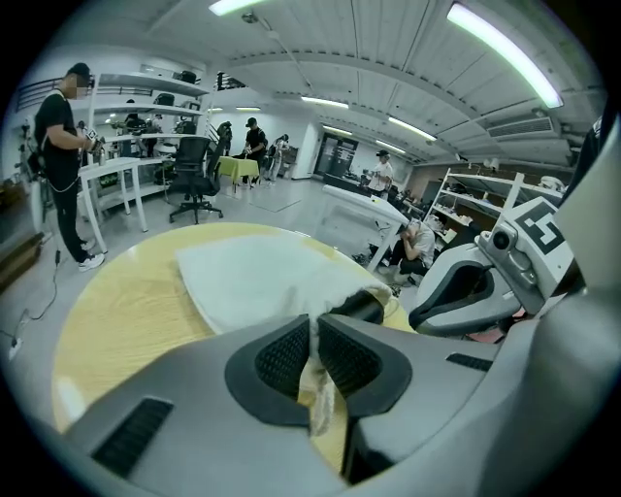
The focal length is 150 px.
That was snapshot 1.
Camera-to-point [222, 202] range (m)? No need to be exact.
roughly 2.3 m
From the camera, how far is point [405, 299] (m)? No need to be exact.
roughly 1.4 m
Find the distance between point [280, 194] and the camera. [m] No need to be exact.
roughly 3.5 m
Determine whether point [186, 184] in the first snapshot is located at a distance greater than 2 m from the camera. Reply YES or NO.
NO
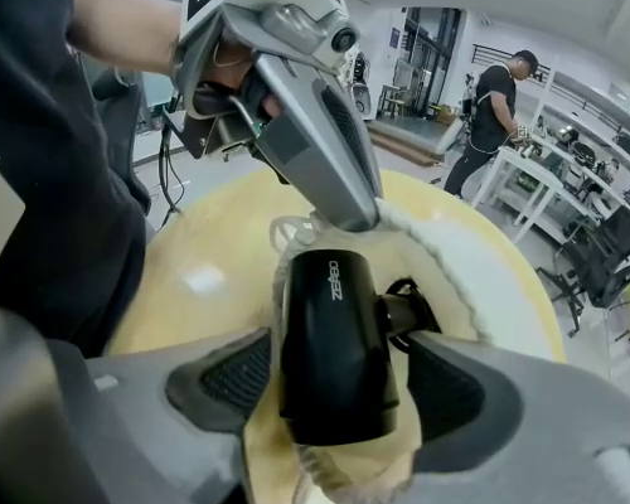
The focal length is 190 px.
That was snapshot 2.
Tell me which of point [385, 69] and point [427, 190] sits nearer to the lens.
point [427, 190]
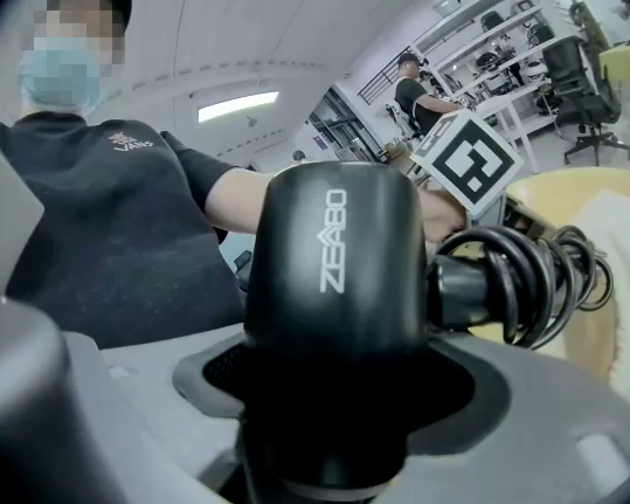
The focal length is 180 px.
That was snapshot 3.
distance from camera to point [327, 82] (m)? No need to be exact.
roughly 2.8 m
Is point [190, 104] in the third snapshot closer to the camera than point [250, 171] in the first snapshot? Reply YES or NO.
YES
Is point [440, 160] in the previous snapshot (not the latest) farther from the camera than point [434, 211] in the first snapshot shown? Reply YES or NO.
NO
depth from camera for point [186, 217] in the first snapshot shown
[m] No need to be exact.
roughly 1.6 m
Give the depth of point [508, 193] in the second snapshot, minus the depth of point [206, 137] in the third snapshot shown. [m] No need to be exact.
-0.7 m
